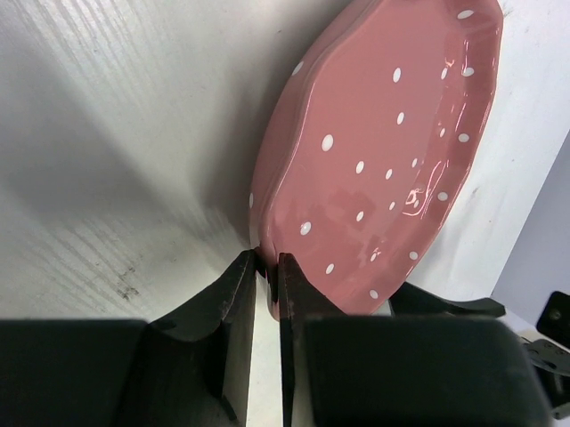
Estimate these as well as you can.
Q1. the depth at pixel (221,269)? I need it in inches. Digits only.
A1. 6.8

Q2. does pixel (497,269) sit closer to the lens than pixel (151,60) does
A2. nope

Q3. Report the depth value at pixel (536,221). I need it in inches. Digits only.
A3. 27.2

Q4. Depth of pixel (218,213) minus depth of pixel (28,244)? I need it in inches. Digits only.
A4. 1.8

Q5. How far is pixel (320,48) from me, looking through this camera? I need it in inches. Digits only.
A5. 4.9

